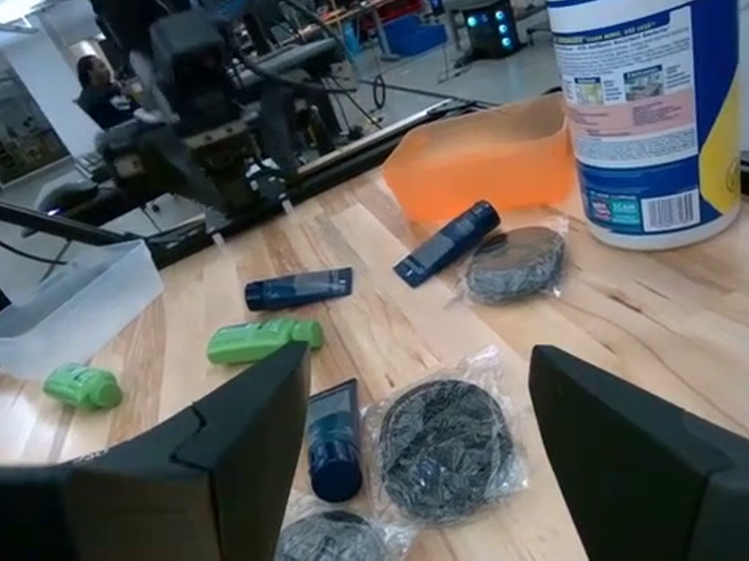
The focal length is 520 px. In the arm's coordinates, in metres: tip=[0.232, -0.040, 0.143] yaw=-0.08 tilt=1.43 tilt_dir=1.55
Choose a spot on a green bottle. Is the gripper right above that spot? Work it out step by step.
Green bottle: at (241, 343)
Spot straight below the gripper: below the picture
Error right in the picture ≈ -0.180 m
Error up in the picture ≈ 0.264 m
Picture right, in the arm's axes = (cos(yaw), sin(yaw)) = (cos(-0.08), sin(-0.08)) = (0.997, -0.080)
Picture up, in the arm's axes = (-sin(yaw), cos(yaw)) = (0.080, 0.997)
Move = error right * picture right + error up * picture up = -0.180 * (0.997, -0.080) + 0.264 * (0.080, 0.997) = (-0.158, 0.278) m
Target = tip + move = (0.232, -0.040) + (-0.158, 0.278) = (0.074, 0.238) m
Distance to move = sqrt((-0.158)^2 + 0.278^2) = 0.320 m
Lined up (within 0.02 m)? 0.320 >= 0.02, so no
